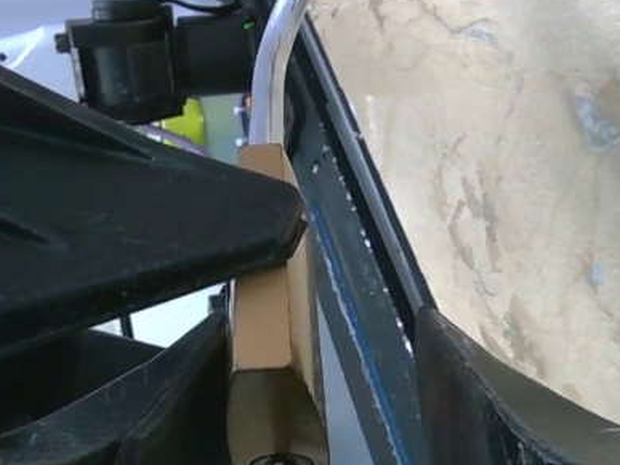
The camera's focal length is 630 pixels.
Which one is more in the foreground, the spot at column 23, row 339 or the spot at column 529, row 4?
spot at column 23, row 339
Report the depth value at the spot at column 241, row 76. [millimeters]
494
Is it the spot at column 261, row 181 or the spot at column 169, row 432 that's closer to the camera?
spot at column 169, row 432
the depth at the spot at column 585, row 351, in millimeters?
208
What distance is the spot at column 358, row 310 from the camera at, in millimeters?
402
